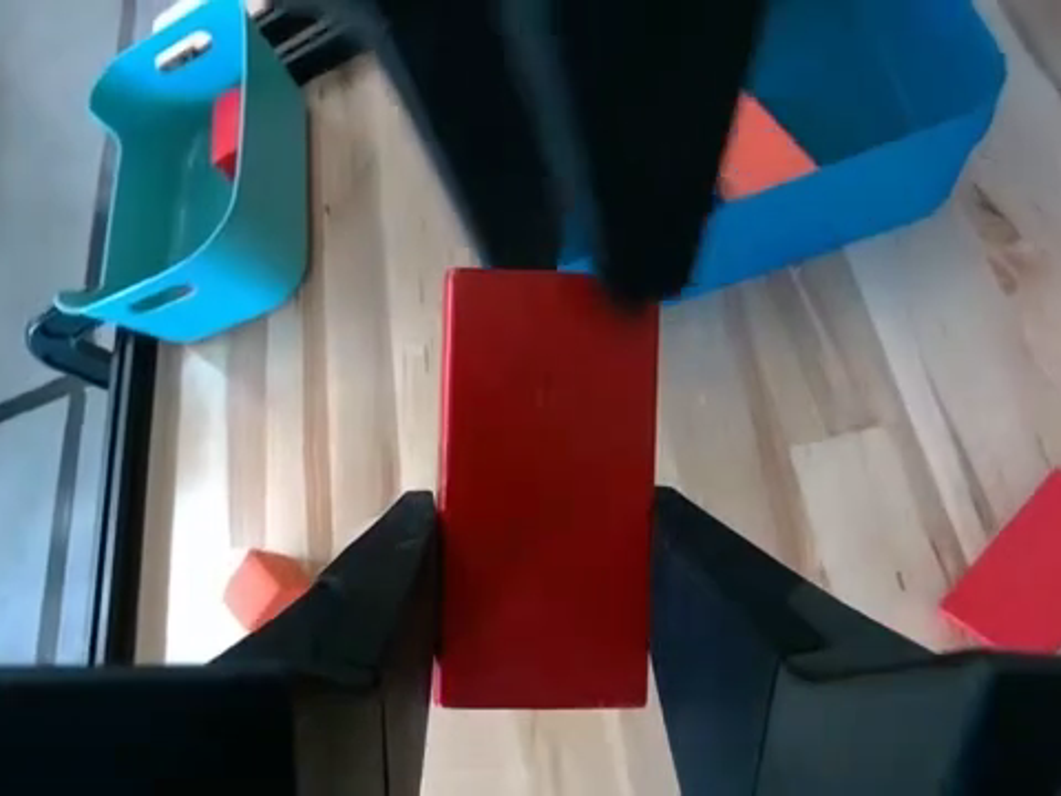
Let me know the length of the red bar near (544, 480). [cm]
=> 5.8
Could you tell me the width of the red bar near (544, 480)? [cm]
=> 2.9
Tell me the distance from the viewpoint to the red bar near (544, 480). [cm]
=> 9.5
